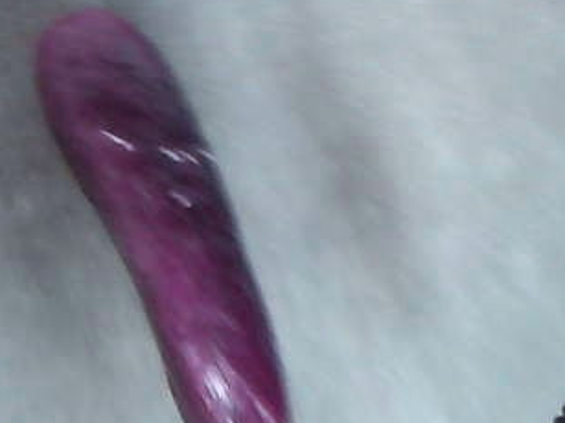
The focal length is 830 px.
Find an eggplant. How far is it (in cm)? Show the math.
Position in the image: (133, 144)
Opposite edges: (151, 326), (254, 282)
Span in pixels = √((254 − 151)² + (326 − 282)²) = 112 px
Actual span ≈ 3.1 cm
Distance from the camera = focal length × actual span ÷ span in pixels = 830 × 3.1 ÷ 112 = 23.0 cm
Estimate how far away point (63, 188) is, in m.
0.255
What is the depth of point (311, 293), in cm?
26.5
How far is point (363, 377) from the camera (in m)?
0.262
